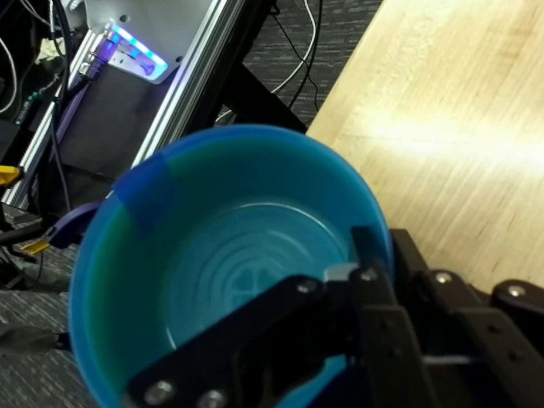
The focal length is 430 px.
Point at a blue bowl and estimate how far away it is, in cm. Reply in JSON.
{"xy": [246, 252], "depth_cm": 19.6}
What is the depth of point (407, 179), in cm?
23.1
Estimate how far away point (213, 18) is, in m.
0.508
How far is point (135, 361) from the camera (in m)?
0.172
